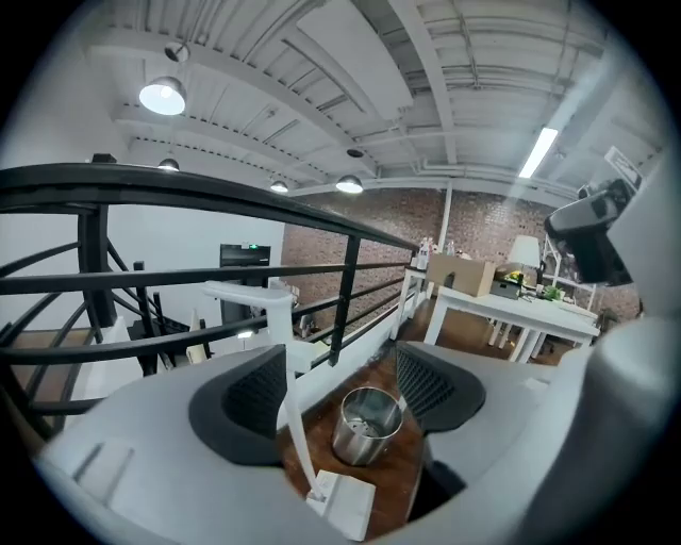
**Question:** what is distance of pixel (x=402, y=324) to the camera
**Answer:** 1.85m

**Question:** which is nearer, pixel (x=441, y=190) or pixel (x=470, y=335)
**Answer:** Pixel (x=470, y=335)

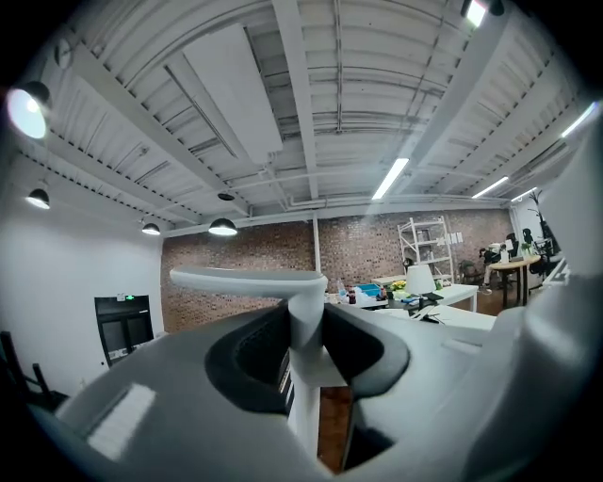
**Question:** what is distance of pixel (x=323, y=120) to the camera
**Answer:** 1.58m

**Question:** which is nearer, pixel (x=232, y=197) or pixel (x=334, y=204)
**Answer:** Pixel (x=232, y=197)

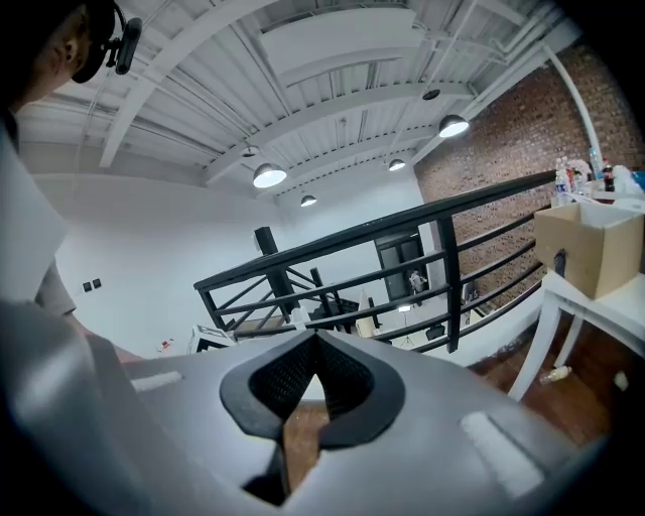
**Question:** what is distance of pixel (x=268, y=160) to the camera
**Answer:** 3.16m

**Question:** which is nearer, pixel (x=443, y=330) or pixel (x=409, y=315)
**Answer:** Pixel (x=443, y=330)

